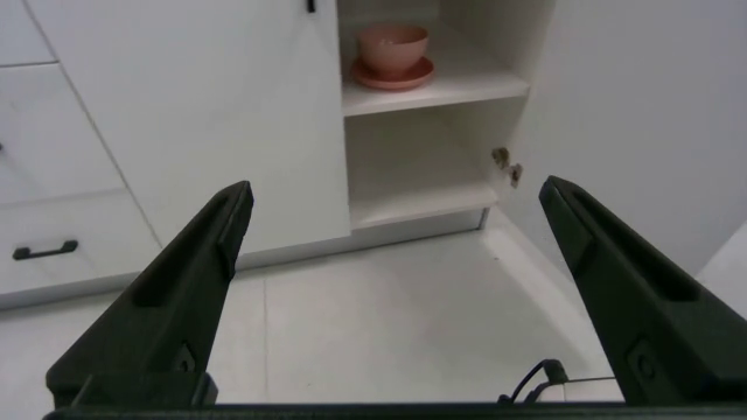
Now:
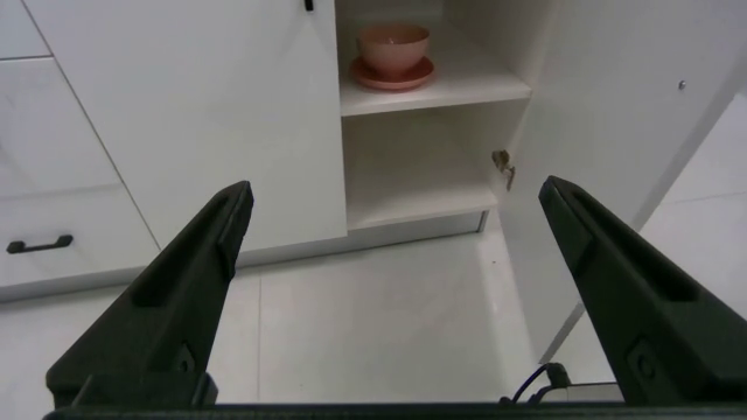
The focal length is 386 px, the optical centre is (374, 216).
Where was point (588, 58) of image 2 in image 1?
[586, 55]
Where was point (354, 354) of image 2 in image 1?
[360, 352]
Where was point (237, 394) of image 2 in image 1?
[244, 395]
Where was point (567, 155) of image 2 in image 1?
[567, 151]
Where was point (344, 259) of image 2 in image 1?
[348, 259]
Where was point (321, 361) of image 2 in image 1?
[328, 360]
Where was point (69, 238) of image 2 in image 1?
[74, 243]
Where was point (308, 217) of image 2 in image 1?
[312, 218]
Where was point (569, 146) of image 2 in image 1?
[568, 141]
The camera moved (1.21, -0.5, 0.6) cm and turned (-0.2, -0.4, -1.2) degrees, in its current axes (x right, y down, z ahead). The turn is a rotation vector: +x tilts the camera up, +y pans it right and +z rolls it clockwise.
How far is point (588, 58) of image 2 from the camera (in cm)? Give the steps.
Same point in image 1: (586, 55)
Lens distortion: small
Corrected for the turn = (586, 55) rotated by (0.2, 0.4, 1.2) degrees = (593, 57)
Parallax in x = 593 − 588 = 5 px, too small to triangulate
Estimated depth ≈ 58.7 cm
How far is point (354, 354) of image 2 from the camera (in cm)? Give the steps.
Same point in image 1: (360, 352)
Lens distortion: small
Corrected for the turn = (360, 352) rotated by (0.2, 0.4, 1.2) degrees = (360, 350)
Parallax in x = 360 − 354 = 6 px, too small to triangulate
Estimated depth ≈ 74.6 cm
